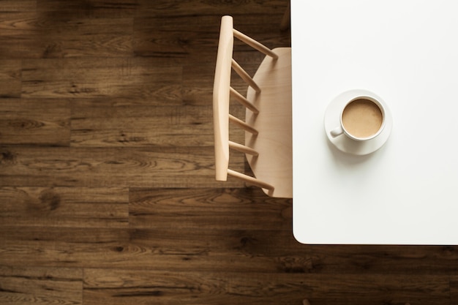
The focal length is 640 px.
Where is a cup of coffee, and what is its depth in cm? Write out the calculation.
Pixel: (361, 119)
Endpoints: (331, 136), (383, 106)
Span in pixels = √((383 - 331)² + (136 - 106)²) = 60 px
Real span ≈ 12.1 cm
Distance = focal length × real span / span in pixels = 640 × 12.1 / 60 = 129.1 cm
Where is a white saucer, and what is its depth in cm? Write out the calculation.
Pixel: (347, 140)
Endpoints: (329, 103), (380, 147)
Span in pixels = √((380 - 329)² + (147 - 103)²) = 67 px
Real span ≈ 13.9 cm
Distance = focal length × real span / span in pixels = 640 × 13.9 / 67 = 132.8 cm
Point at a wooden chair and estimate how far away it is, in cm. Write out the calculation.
Pixel: (257, 114)
Endpoints: (229, 16), (268, 194)
Span in pixels = √((268 - 229)² + (194 - 16)²) = 182 px
Real span ≈ 45.2 cm
Distance = focal length × real span / span in pixels = 640 × 45.2 / 182 = 158.9 cm
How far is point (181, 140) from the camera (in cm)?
194.1
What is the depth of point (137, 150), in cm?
195.4
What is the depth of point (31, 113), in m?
2.00
